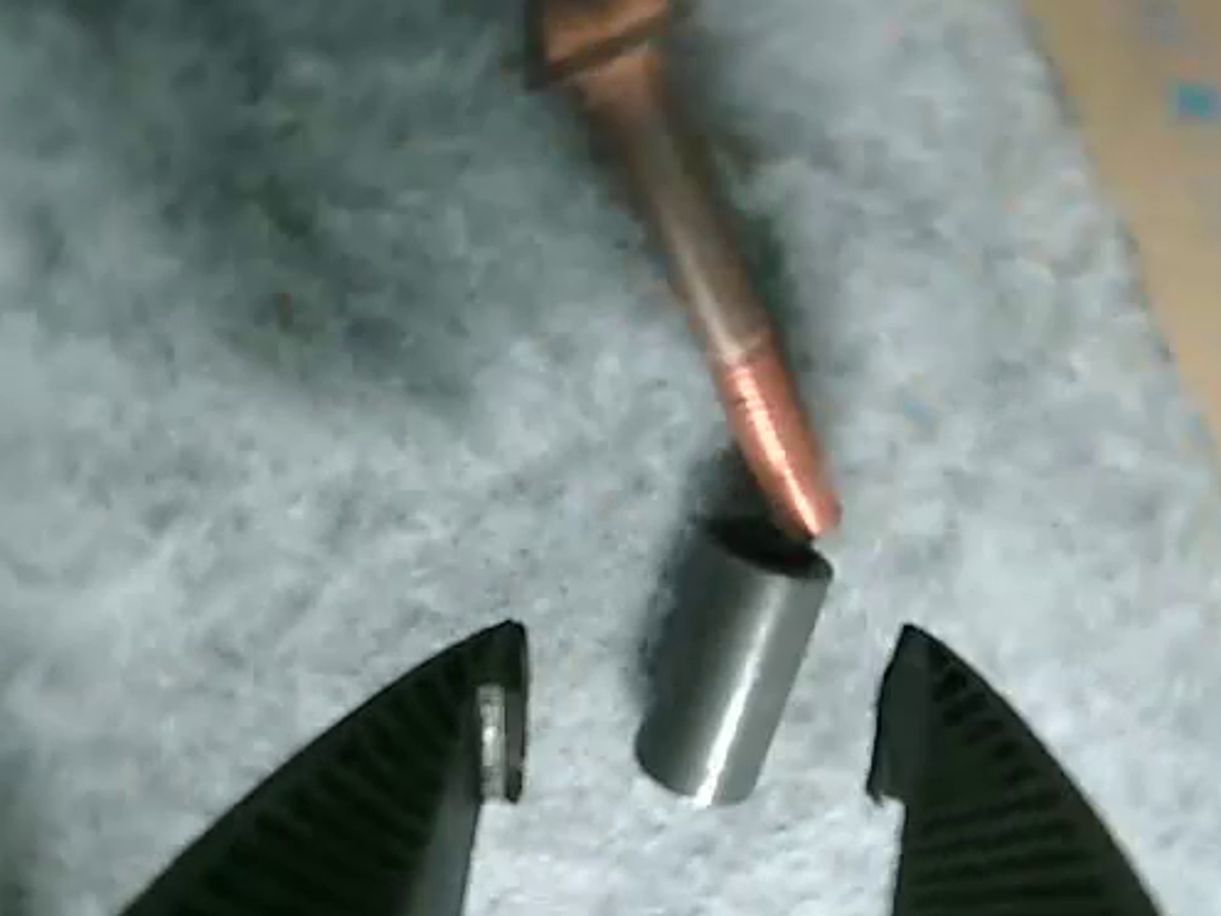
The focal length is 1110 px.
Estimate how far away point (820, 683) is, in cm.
16.2
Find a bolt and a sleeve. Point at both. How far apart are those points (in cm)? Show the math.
Bolt: pixel (670, 203), depth ≈ 13.4 cm
Sleeve: pixel (732, 658), depth ≈ 14.6 cm
Offset in the image plane ≈ 5.8 cm
Depth offset = 14.6 − 13.4 = 1.2 cm
Total distance = √(offset in the image plane² + depth offset²) = √(5.8² + 1.2²) = 5.9 cm
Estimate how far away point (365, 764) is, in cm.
10.0
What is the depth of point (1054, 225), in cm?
14.7
